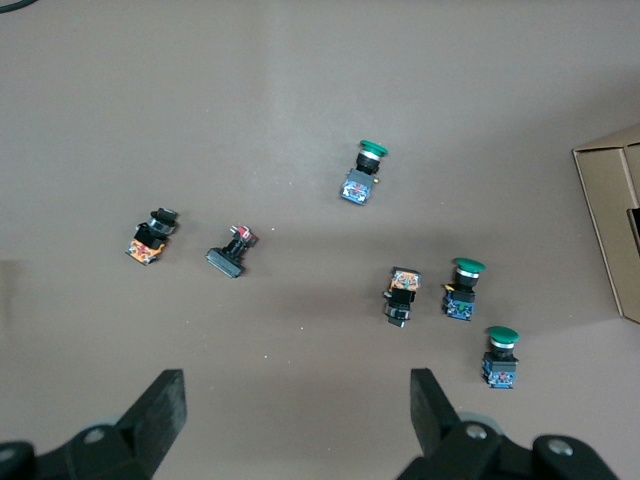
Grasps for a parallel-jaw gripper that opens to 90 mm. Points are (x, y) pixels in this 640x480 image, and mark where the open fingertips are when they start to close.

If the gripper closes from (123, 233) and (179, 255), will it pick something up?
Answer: Yes

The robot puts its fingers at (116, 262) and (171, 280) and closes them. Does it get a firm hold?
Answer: No

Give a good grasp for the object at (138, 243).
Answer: [[127, 223], [180, 251]]

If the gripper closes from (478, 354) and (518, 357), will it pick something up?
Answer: Yes

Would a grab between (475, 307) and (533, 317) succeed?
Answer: No

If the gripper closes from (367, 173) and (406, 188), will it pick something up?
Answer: No

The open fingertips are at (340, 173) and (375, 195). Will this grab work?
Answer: Yes

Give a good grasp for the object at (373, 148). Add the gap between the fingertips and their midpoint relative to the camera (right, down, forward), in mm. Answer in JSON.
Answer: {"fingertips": [[343, 165], [382, 181]], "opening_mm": 56, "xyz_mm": [52, -89, 509]}

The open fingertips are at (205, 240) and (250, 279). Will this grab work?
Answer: Yes

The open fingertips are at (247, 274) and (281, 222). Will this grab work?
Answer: No

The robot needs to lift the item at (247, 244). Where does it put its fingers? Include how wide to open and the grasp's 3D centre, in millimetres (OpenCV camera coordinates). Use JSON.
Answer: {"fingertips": [[210, 234], [254, 277]], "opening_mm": 84, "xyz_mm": [-123, 20, 528]}

